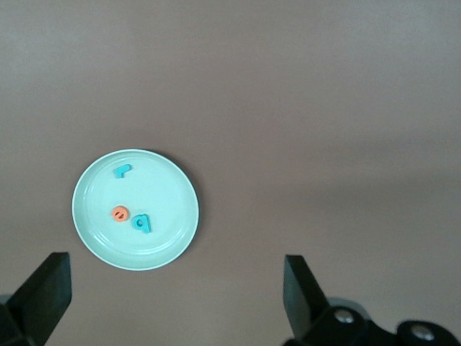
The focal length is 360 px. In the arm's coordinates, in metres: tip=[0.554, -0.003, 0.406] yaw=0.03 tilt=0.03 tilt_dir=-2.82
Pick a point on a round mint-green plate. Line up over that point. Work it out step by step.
Round mint-green plate: at (156, 189)
Going straight down, the gripper lands at: (203, 136)
Offset right in the image ≈ -0.077 m
Offset up in the image ≈ -0.085 m
Image right, in the arm's axes = (cos(yaw), sin(yaw)) = (cos(0.03), sin(0.03)) = (1.000, 0.030)
Image up, in the arm's axes = (-sin(yaw), cos(yaw)) = (-0.030, 1.000)
Move = offset right × image right + offset up × image up = -0.077 × (1.000, 0.030) + (-0.085) × (-0.030, 1.000) = (-0.074, -0.087) m
Goal = tip + move = (0.554, -0.003) + (-0.074, -0.087) = (0.480, -0.090) m
Length of the move = √((-0.074)² + (-0.087)²) = 0.114 m
Already lined up (within 0.02 m)? 0.114 ≥ 0.02, so no
